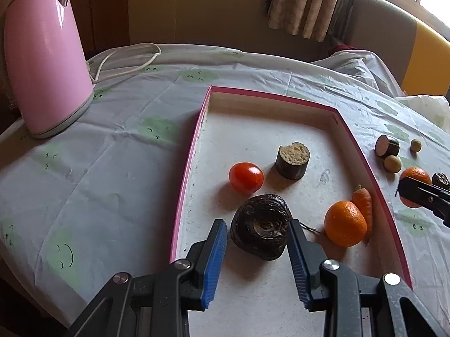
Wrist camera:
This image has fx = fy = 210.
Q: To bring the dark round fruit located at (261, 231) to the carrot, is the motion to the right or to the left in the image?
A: right
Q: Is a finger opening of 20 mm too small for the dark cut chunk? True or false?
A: True.
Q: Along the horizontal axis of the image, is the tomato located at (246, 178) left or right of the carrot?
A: left
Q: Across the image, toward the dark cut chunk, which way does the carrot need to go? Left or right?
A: left
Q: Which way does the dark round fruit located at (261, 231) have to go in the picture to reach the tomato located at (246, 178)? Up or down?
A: up
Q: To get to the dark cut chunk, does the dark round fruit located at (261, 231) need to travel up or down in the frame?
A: up
